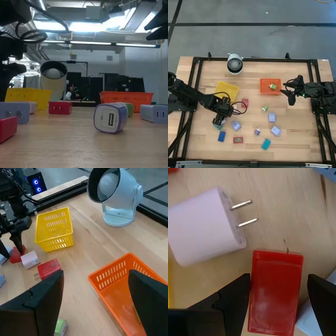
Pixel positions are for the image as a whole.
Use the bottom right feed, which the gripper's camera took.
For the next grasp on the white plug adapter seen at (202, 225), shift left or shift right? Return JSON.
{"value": "left"}
